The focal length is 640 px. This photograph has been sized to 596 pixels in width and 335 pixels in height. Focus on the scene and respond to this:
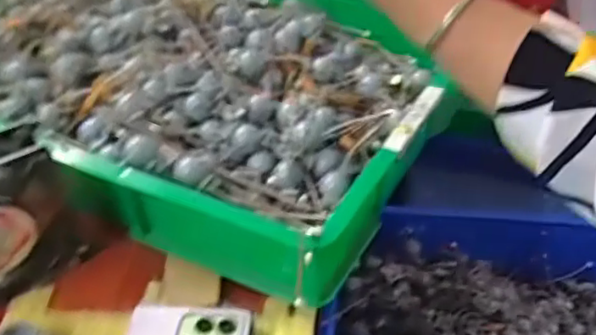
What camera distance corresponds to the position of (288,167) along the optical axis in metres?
0.548

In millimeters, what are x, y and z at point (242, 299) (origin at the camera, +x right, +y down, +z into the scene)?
(-43, 104, 506)

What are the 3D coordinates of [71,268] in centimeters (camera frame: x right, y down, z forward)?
(-18.3, 8.3, 54.2)

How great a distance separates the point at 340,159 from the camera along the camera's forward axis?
564 mm

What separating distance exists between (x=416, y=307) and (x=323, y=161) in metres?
0.569

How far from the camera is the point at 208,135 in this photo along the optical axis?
23.27 inches

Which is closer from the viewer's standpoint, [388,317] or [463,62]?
[463,62]

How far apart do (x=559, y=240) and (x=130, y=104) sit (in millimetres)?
835

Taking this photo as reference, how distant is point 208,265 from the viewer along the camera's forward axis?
0.524 metres

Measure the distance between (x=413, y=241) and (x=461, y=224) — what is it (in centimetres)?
9.1

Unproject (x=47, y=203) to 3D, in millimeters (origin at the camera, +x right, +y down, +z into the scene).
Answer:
(-203, 31, 549)

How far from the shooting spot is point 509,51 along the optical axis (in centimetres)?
42.5

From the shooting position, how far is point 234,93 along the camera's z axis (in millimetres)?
610

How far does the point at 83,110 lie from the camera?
1.952 ft

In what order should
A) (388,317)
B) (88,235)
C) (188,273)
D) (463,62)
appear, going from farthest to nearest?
(388,317) > (88,235) > (188,273) > (463,62)

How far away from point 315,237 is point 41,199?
9.66 inches

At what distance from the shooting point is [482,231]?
3.670 feet

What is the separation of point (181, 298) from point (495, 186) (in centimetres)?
89.8

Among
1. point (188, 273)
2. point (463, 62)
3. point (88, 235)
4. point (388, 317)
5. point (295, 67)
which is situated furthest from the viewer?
point (388, 317)

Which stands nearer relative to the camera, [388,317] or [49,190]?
[49,190]

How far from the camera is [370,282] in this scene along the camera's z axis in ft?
3.373

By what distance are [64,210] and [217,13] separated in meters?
0.285
